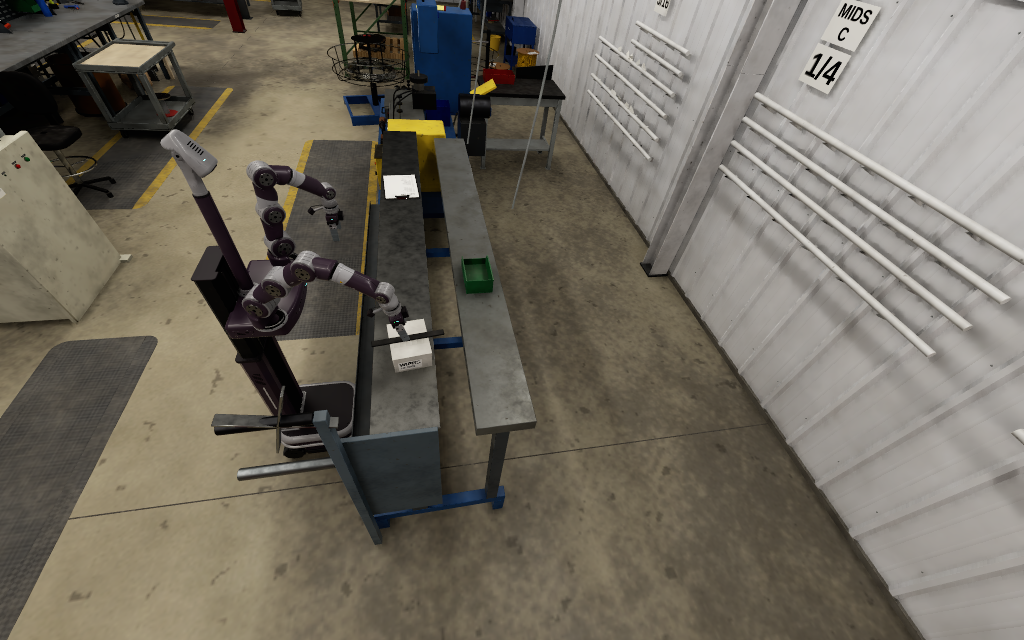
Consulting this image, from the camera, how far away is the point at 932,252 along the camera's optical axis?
6.212ft

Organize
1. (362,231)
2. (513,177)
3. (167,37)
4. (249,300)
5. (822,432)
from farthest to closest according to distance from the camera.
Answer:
(167,37) → (513,177) → (362,231) → (822,432) → (249,300)

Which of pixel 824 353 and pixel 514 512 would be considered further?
pixel 824 353

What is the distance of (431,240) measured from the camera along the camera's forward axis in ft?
13.663

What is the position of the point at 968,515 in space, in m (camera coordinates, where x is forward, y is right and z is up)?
(1.929, 2.177, -0.932)

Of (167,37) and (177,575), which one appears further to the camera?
(167,37)

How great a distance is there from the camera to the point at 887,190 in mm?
2167

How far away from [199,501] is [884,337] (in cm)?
393.3

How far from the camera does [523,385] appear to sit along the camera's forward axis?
69.83 inches

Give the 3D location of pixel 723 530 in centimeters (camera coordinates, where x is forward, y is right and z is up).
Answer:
(247.0, 129.1, -128.5)

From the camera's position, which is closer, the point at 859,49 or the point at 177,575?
the point at 177,575

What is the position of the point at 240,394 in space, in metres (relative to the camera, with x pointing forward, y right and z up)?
(2.763, -1.855, -0.509)

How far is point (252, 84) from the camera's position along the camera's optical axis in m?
6.506

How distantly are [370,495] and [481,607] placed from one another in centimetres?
87.6

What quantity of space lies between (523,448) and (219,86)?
24.313ft

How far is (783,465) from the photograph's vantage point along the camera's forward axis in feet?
9.229

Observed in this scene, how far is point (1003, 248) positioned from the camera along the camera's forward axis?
1.661 metres

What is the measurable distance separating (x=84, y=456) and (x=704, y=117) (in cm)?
475.0

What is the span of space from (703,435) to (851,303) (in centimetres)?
123.7

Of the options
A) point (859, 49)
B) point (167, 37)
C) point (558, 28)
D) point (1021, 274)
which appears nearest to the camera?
point (1021, 274)

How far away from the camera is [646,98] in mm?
4124

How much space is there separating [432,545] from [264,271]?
1.680 metres

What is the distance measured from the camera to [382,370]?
1.693 m
